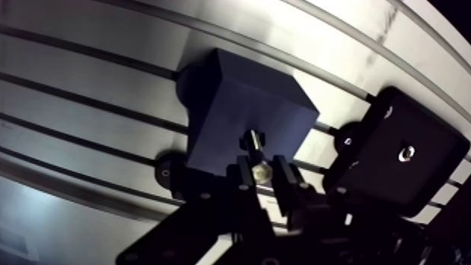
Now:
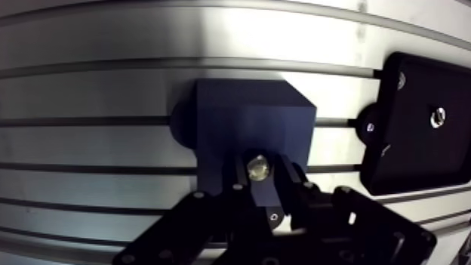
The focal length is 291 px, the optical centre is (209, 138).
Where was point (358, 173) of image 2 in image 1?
[322, 176]
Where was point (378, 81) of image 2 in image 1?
[368, 105]
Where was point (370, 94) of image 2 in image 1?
[357, 113]
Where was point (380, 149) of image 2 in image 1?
[350, 162]
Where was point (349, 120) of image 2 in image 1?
[331, 128]
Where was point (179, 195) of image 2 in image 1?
[159, 147]
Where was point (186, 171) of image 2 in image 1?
[174, 126]
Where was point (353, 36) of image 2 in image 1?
[363, 60]
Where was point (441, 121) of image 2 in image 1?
[407, 158]
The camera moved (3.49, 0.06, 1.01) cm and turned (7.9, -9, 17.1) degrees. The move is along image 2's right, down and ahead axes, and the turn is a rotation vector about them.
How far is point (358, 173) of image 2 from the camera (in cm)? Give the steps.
Match in image 1: (322, 176)
Lens distortion: too large to triangulate
Estimated depth ≈ 27.7 cm
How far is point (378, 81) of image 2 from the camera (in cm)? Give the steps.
Match in image 1: (368, 105)
Lens distortion: too large to triangulate
Estimated depth ≈ 23.6 cm
